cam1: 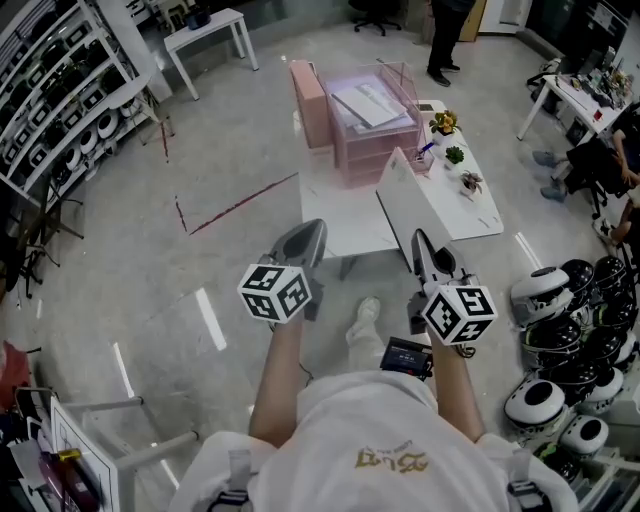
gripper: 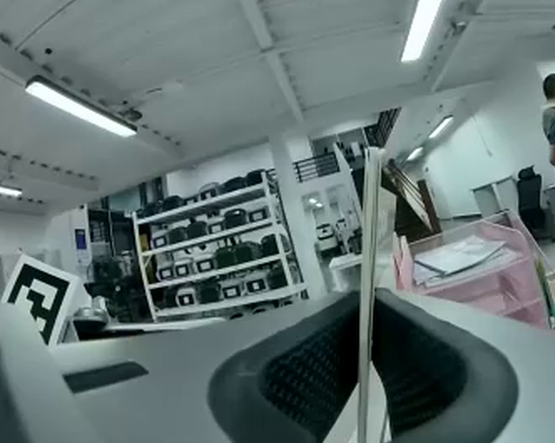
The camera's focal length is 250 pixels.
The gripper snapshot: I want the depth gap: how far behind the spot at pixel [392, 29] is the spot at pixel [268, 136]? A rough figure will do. About 1.7 meters.
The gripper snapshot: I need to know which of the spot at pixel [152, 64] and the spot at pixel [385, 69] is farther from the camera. The spot at pixel [385, 69].
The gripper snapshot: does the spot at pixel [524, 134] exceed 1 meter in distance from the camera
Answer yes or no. Yes.
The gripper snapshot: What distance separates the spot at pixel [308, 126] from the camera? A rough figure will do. About 3.4 meters.
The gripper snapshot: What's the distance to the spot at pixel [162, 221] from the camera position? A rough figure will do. About 3.8 meters.
